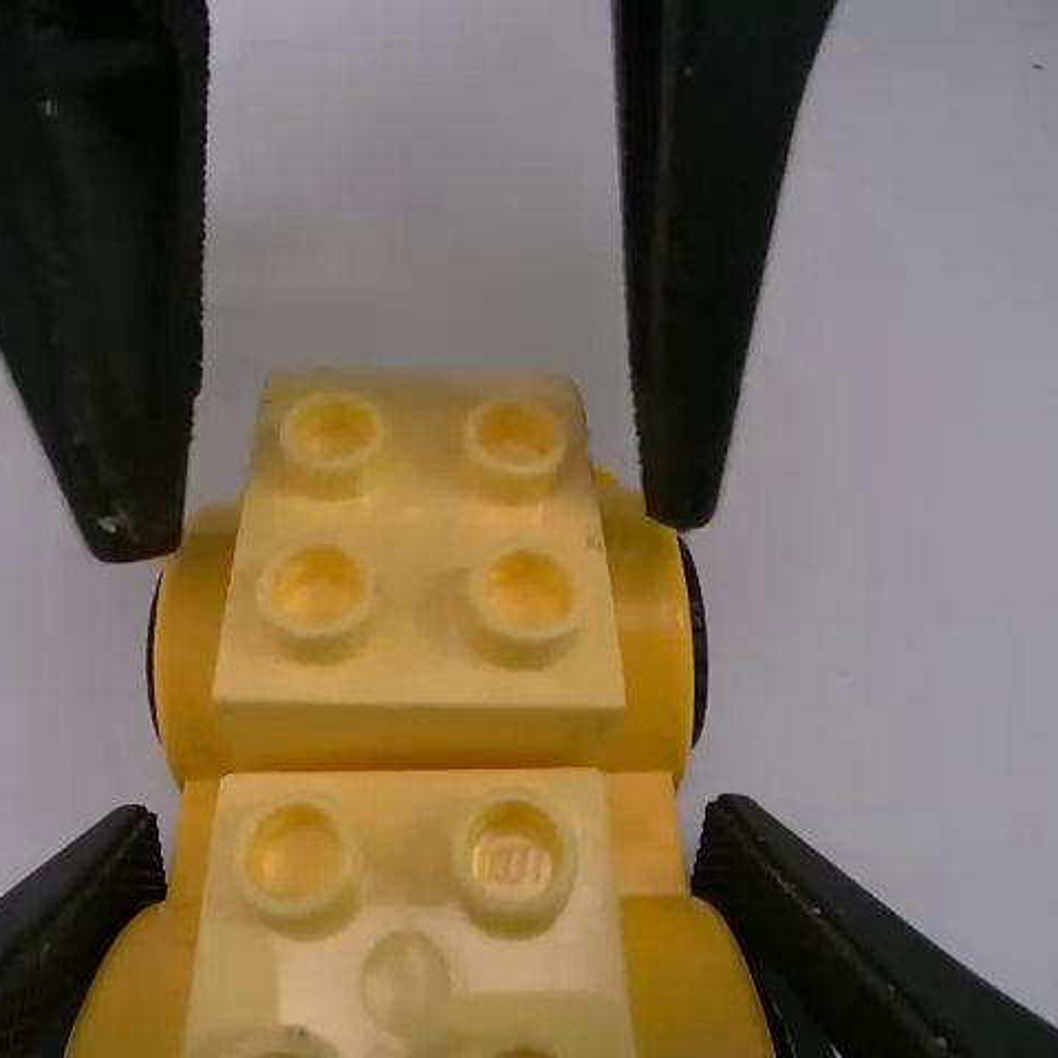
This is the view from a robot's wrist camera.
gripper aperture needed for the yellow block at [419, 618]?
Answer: 3.2 cm.
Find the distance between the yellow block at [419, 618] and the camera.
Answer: 7.0 cm.
